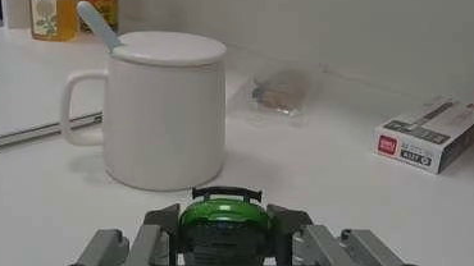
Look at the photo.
<question>Could you tell me the width of the white mug? Use a full sentence.</question>
<answer>Measured across, the white mug comes to 11.6 cm.</answer>
<question>What's the range from the camera to the small box? Use a full sentence.</question>
<answer>The small box appears at a camera distance of 41.1 cm.</answer>
